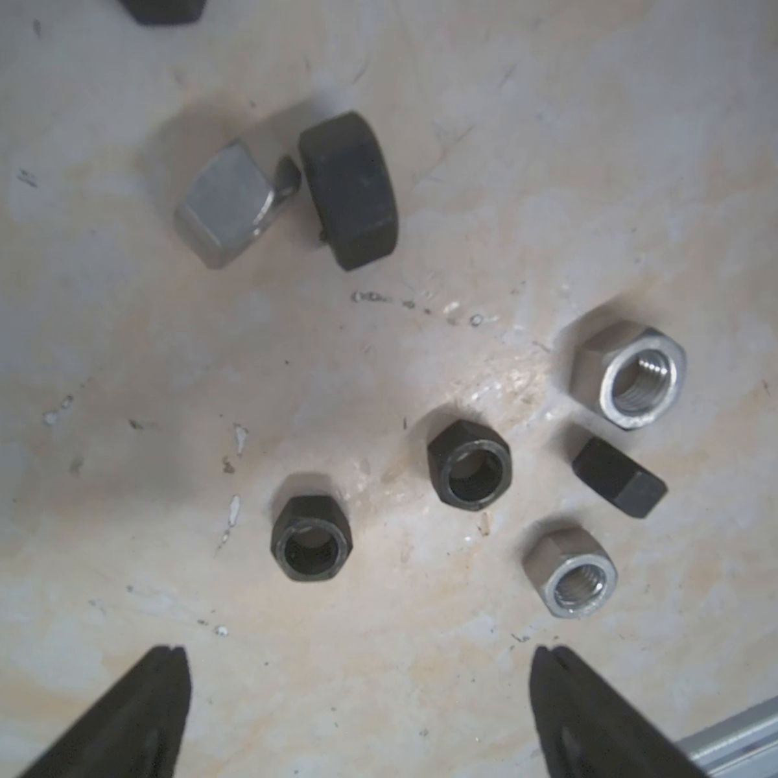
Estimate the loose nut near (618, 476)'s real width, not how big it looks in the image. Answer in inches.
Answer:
The loose nut near (618, 476) has a width of 0.5 inches.
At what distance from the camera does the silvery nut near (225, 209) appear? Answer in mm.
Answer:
Along the camera's viewing axis, the silvery nut near (225, 209) is 78 millimeters out.
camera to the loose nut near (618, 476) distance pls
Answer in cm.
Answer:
From the lens, the loose nut near (618, 476) is about 11.5 centimeters away.
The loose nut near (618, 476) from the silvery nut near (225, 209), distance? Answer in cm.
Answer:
The real-world distance between the loose nut near (618, 476) and the silvery nut near (225, 209) is approximately 11.2 centimeters.
